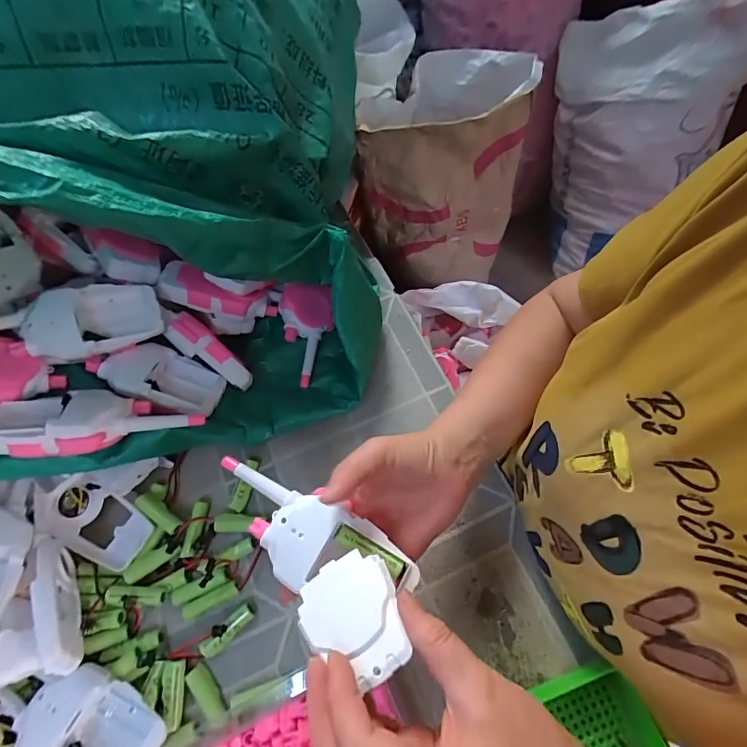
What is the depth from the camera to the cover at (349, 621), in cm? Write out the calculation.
Edges: (327, 562), (384, 683)
Physical span across the line of sight ≈ 7.9 cm
Apparent span = √((384 − 327)² + (683 − 562)²) = 134 px
Focal length ≈ 400 px
Distance from the camera = focal length × physical span ÷ apparent span = 400 × 7.9 ÷ 134 = 23.6 cm
